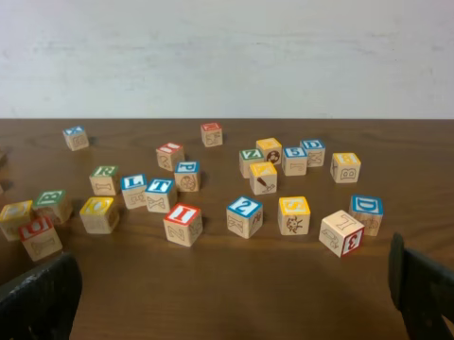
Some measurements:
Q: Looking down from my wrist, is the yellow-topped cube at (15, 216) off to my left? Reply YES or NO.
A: YES
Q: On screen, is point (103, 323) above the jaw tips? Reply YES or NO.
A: NO
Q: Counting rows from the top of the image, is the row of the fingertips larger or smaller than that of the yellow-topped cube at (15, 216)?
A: larger
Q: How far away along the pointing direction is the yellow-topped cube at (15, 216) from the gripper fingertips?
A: 204 mm
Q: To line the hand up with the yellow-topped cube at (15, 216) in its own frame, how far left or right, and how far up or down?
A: 236 mm to the left and 113 mm down
